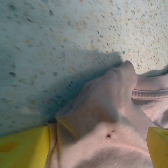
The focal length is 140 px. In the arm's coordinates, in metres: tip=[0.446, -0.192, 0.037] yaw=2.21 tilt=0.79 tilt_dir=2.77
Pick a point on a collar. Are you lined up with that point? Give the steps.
Collar: pixel (152, 93)
Where the gripper would land if lowered straight down: (98, 133)
Offset right in the picture ≈ 0.079 m
Offset up in the picture ≈ 0.019 m
Picture right, in the arm's axes = (cos(yaw), sin(yaw)) = (cos(2.21), sin(2.21)) = (-0.597, 0.803)
Picture up, in the arm's axes = (-sin(yaw), cos(yaw)) = (-0.803, -0.597)
Move = offset right × picture right + offset up × picture up = 0.079 × (-0.597, 0.803) + 0.019 × (-0.803, -0.597) = (-0.062, 0.052) m
Target = tip + move = (0.446, -0.192) + (-0.062, 0.052) = (0.384, -0.140) m
Distance to move = √((-0.062)² + 0.052²) = 0.081 m
Lined up (within 0.02 m)? 0.081 ≥ 0.02, so no
